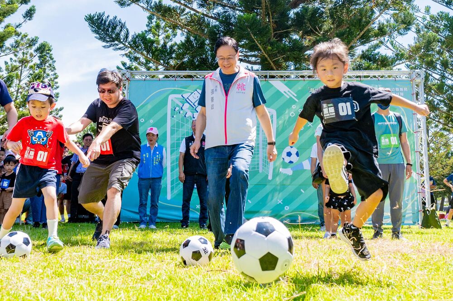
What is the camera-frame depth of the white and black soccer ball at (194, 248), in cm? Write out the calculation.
Edge pixels: (179, 251), (213, 251)
True size across the line of sight ≈ 27.7 cm
Size in the image = 213 - 179 = 34 px
Focal length ≈ 380 px
Depth = focal length * true size / size in the image = 380 * 27.7 / 34 = 309.6 cm
